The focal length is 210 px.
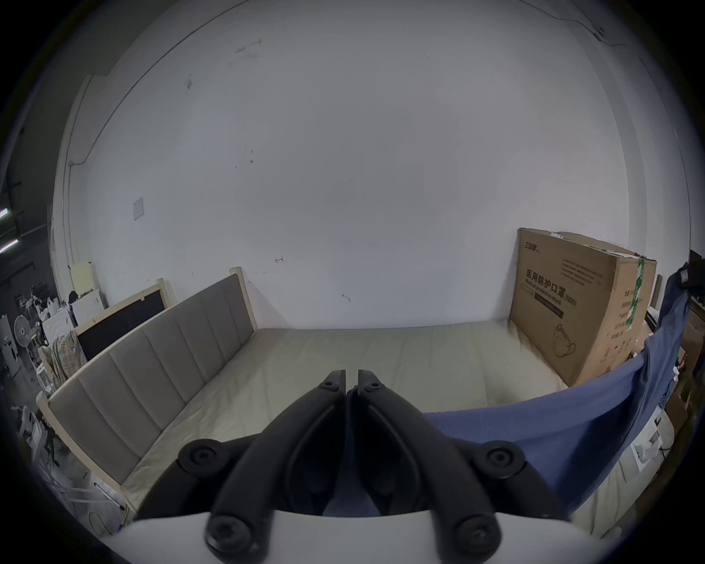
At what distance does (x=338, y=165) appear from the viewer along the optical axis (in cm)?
86.9

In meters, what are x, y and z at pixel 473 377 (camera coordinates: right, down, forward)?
(0.445, 0.349, 0.639)

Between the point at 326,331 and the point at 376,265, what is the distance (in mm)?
436

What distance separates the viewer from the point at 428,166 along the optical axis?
0.819 m

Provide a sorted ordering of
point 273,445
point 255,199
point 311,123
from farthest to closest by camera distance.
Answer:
point 255,199 > point 311,123 > point 273,445

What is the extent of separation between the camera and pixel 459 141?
751 millimetres

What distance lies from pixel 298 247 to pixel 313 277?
0.561 ft

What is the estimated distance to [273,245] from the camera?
1032 millimetres

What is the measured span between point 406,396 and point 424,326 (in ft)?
1.579

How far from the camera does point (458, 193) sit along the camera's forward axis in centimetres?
83.8

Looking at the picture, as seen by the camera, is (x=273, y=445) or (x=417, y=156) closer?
(x=273, y=445)

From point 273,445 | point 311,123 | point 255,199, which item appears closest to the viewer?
point 273,445

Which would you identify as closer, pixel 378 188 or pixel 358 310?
pixel 378 188

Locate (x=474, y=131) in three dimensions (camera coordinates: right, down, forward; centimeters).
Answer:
(58.3, -72.8, 71.8)

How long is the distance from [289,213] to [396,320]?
2.536 ft

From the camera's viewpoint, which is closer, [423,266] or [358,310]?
[423,266]

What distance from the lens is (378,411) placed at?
72mm

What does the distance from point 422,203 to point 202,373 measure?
1.247 meters

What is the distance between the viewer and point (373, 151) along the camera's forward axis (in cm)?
83.0

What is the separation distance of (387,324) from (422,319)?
0.612 ft

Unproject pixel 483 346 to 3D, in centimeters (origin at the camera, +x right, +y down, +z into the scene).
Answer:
(58.2, 28.3, 79.3)

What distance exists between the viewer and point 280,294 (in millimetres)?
1119

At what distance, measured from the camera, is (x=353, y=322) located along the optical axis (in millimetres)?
1115
